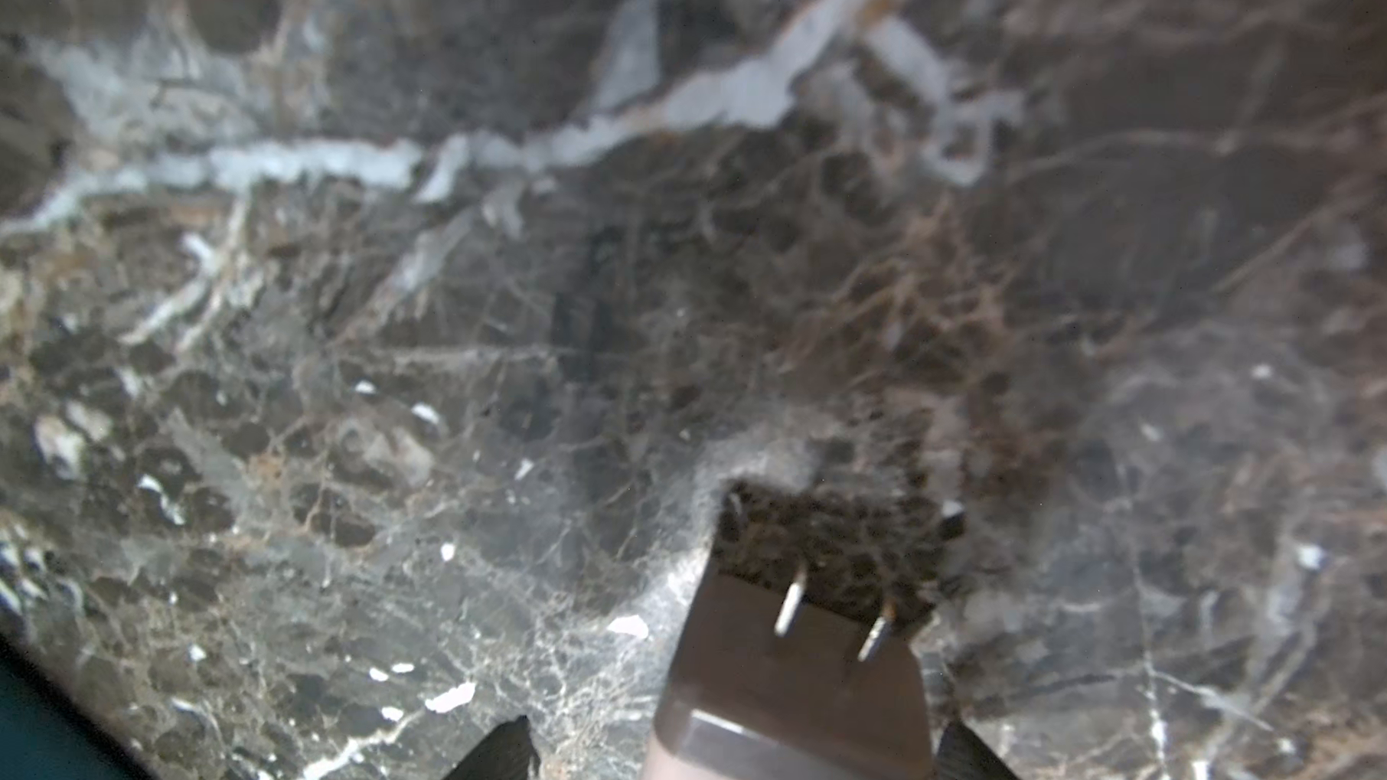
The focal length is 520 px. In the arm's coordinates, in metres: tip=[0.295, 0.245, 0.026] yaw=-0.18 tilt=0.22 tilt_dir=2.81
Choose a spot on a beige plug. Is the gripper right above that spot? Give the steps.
Beige plug: pixel (784, 712)
Where the gripper would land: (730, 733)
Error right in the image ≈ 0.011 m
Error up in the image ≈ 0.019 m
Image right, in the arm's axes = (cos(yaw), sin(yaw)) = (cos(-0.18), sin(-0.18)) = (0.984, -0.179)
Image up, in the arm's axes = (-sin(yaw), cos(yaw)) = (0.179, 0.984)
Move = error right × image right + error up × image up = 0.011 × (0.984, -0.179) + 0.019 × (0.179, 0.984) = (0.014, 0.017) m
New position = tip + move = (0.295, 0.245) + (0.014, 0.017) = (0.309, 0.262) m
Distance to move = √(0.014² + 0.017²) = 0.022 m
Lined up (within 0.02 m)? 0.022 ≥ 0.02, so no
